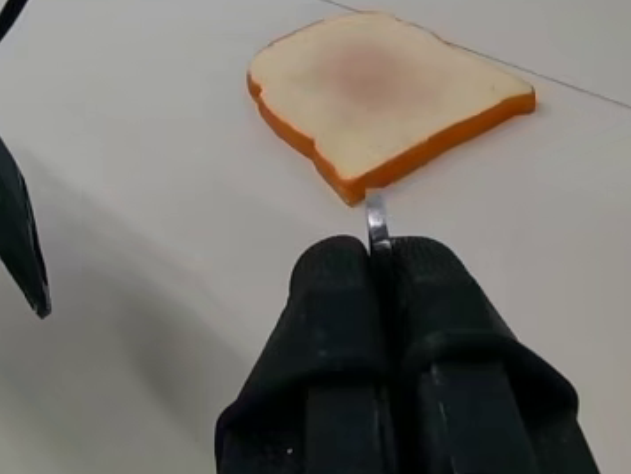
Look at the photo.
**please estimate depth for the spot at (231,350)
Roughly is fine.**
0.26 meters

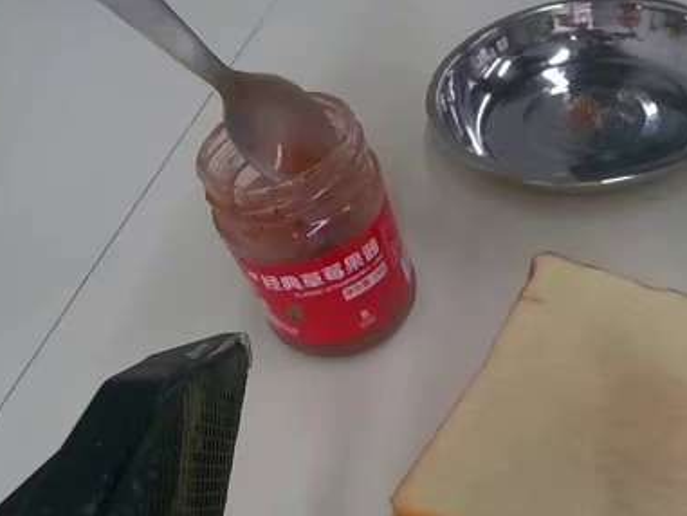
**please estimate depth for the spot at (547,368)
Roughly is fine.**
0.22 meters

